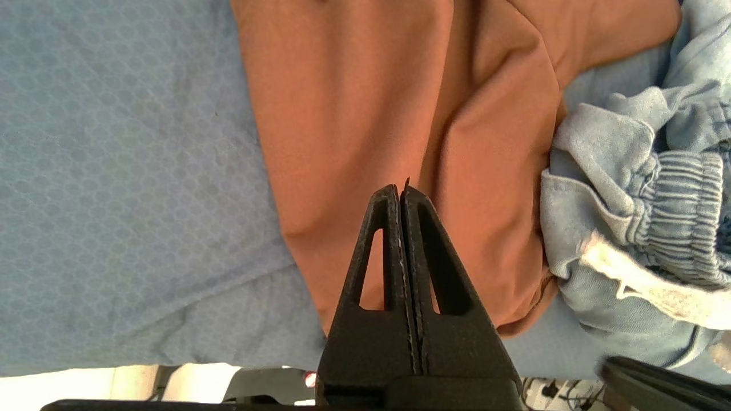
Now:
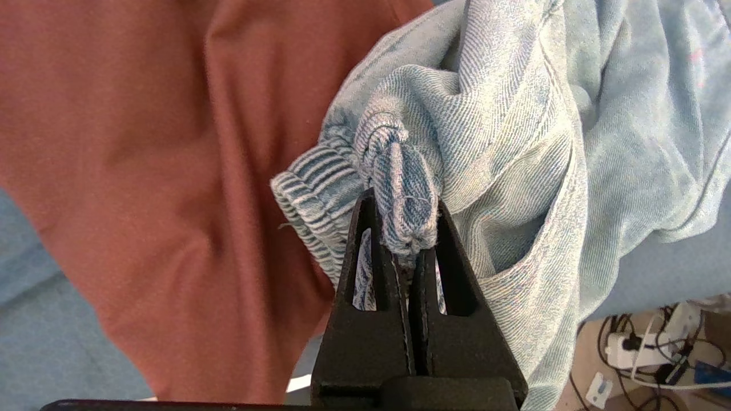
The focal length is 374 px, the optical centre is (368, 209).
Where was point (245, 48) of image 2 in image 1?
[472, 143]
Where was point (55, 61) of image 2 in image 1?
[352, 119]
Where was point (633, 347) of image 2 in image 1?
[549, 395]
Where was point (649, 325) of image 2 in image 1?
[566, 379]
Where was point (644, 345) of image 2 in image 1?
[559, 395]
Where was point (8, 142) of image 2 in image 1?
[297, 166]
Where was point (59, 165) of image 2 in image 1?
[323, 193]
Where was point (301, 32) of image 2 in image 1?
[506, 139]
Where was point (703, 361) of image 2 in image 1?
out of view
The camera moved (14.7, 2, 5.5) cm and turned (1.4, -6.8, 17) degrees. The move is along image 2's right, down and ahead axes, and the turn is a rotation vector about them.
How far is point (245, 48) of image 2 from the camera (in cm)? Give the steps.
In image 1: (472, 143)
Lens distortion: small
Without the rotation = (472, 143) rotated by (-1.4, 6.8, -17) degrees = (497, 115)
Shift in x = 497 - 245 = 252 px
Pixels from centre = 497 - 368 = 129 px
Depth = (focal length × move right - pixels from centre × move ahead) / shift = (374 × 14.7 - 129 × 5.5) / 252 = (5497.8 - 709.5) / 252 = 4788.3 / 252 = 19.0 cm
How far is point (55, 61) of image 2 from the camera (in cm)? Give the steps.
In image 1: (352, 119)
Lens distortion: small
Without the rotation = (352, 119) rotated by (-1.4, 6.8, -17) degrees = (372, 131)
Shift in x = 372 - 55 = 317 px
Pixels from centre = 372 - 368 = 4 px
Depth = (focal length × move right - pixels from centre × move ahead) / shift = (374 × 14.7 - 4 × 5.5) / 317 = (5497.8 - 22) / 317 = 5475.8 / 317 = 17.3 cm
